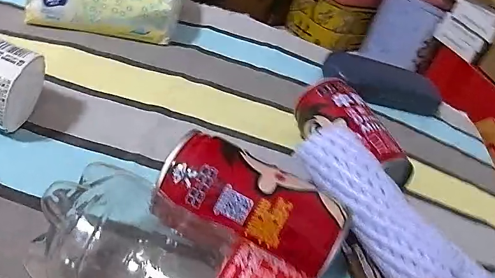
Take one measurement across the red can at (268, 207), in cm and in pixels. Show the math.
Physical size ≈ 8.3 cm
Edges: (170, 155), (340, 245)
Apparent size = √((340 - 170)² + (245 - 155)²) = 192 px
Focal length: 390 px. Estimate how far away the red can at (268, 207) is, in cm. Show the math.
Depth = focal length · physical size / apparent size = 390 · 8.3 / 192 = 16.9 cm
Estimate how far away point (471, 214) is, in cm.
28.6
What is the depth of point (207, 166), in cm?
16.8
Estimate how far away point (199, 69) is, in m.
0.31
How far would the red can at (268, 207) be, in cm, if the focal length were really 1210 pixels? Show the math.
Depth = focal length · physical size / apparent size = 1210 · 8.3 / 192 = 52.3 cm
